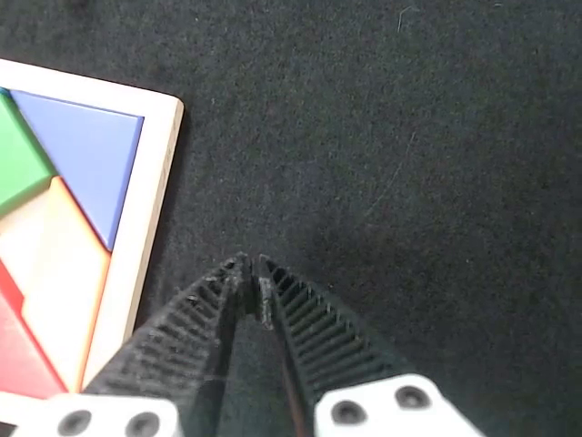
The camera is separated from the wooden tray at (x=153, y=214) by 147mm.
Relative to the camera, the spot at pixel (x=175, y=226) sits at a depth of 149mm.
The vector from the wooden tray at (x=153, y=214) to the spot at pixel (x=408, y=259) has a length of 93mm.
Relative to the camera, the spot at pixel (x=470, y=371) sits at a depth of 147mm.
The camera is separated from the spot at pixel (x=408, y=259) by 149mm.
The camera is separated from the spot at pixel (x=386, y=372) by 85mm.
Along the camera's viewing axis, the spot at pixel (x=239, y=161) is 151mm out.
